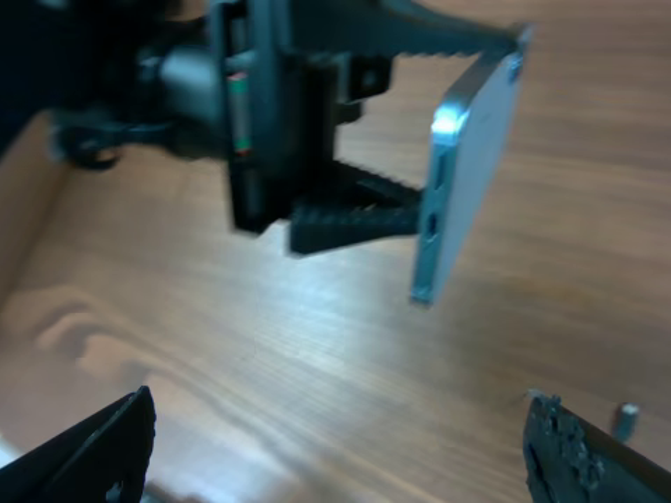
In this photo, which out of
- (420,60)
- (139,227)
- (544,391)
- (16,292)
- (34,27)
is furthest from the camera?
(16,292)

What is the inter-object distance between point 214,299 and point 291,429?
19.6 centimetres

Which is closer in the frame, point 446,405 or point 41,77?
point 41,77

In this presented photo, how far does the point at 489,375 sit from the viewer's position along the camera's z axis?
448 mm

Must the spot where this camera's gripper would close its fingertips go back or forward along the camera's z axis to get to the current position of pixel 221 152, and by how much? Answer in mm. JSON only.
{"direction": "forward", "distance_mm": 101}

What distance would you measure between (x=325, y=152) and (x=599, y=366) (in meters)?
0.35

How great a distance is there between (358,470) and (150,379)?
0.30 meters

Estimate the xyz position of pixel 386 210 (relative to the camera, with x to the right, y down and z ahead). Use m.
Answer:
(0.023, -0.018, 0.201)

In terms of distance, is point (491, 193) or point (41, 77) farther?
point (491, 193)

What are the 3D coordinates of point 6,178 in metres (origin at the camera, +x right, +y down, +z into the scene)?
(-0.522, -0.117, 0.719)

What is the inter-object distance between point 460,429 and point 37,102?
42.8 centimetres

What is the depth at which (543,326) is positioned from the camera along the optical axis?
44.5 centimetres

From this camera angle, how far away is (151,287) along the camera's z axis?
25.34 inches

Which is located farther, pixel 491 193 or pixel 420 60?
pixel 420 60

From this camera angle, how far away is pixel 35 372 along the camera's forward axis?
26.57 inches

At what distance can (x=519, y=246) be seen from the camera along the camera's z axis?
477 millimetres

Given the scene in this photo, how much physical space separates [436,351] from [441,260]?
359 millimetres

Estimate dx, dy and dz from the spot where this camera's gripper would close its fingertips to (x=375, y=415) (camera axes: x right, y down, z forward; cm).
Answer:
(4.2, 13.8, 38.0)

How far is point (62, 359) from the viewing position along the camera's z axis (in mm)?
663

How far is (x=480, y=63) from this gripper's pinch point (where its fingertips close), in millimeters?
115

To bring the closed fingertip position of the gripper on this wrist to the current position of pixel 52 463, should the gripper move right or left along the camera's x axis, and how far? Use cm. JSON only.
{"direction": "left", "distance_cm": 4.1}

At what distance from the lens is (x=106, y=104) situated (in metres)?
0.20

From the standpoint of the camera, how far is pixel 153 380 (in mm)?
592

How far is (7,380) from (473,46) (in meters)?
0.81

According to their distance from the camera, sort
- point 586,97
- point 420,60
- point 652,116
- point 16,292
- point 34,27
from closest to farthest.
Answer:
point 34,27, point 652,116, point 586,97, point 420,60, point 16,292

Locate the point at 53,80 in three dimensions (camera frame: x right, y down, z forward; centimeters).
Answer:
(-10.4, -6.3, 16.6)

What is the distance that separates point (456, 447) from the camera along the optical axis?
1.437 feet
